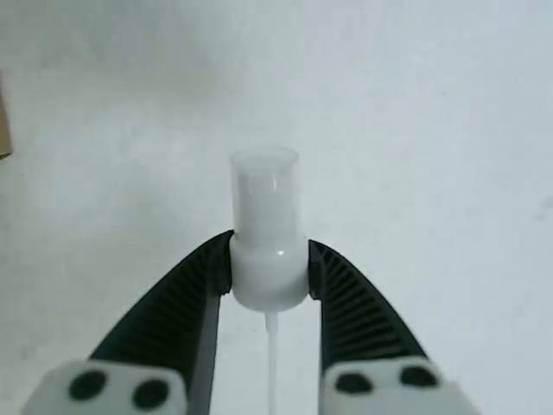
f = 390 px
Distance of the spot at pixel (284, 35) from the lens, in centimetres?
18.5 centimetres.
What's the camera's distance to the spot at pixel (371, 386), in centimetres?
7.6 centimetres.
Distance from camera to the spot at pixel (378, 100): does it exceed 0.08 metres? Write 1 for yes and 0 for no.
1
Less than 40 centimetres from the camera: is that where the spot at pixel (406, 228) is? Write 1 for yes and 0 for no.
1
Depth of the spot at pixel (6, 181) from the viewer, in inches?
7.3 inches.
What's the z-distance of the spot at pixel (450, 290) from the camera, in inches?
8.9 inches.
